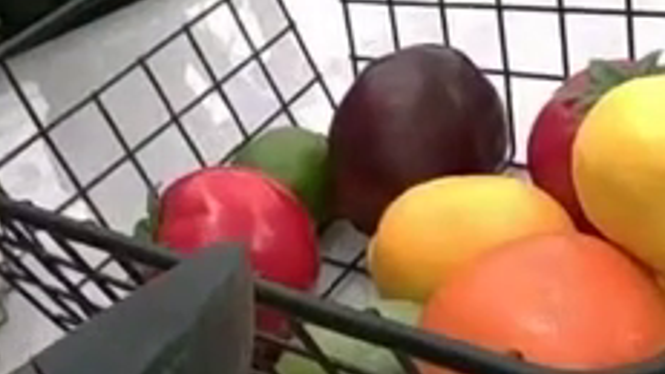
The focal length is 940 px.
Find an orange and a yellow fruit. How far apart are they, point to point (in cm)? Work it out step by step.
Orange: pixel (554, 303), depth ≈ 22.6 cm
Yellow fruit: pixel (456, 217), depth ≈ 30.1 cm
Gap across the image ≈ 2.3 cm
Depth gap = 30.1 − 22.6 = 7.5 cm
Total distance = √(gap across the image² + depth gap²) = √(2.3² + 7.5²) = 7.8 cm
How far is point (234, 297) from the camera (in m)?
0.095
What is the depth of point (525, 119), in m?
0.443
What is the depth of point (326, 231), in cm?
40.6
